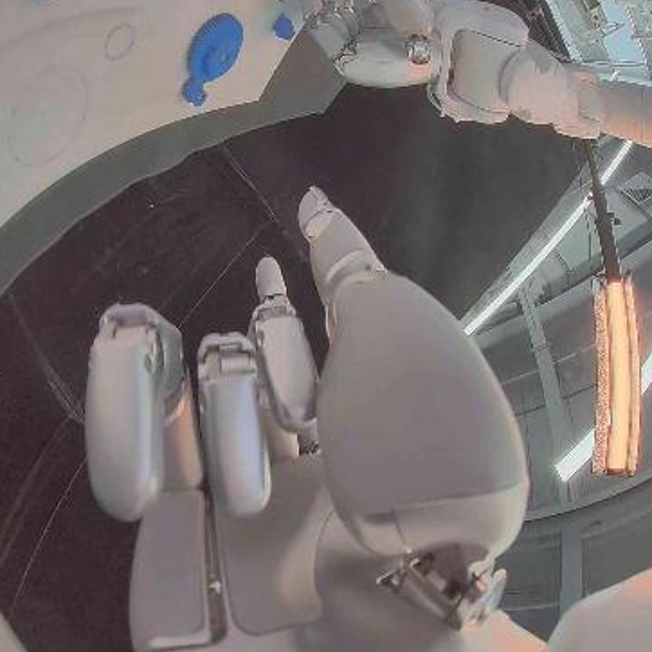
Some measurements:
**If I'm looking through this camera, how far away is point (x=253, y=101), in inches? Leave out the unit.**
12

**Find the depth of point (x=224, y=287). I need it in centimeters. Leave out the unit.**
80

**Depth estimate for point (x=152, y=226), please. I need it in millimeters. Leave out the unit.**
631

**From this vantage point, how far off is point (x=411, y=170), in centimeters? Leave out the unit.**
89

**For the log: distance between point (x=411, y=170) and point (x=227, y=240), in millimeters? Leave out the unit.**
772

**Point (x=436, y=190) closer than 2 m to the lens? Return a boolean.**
true

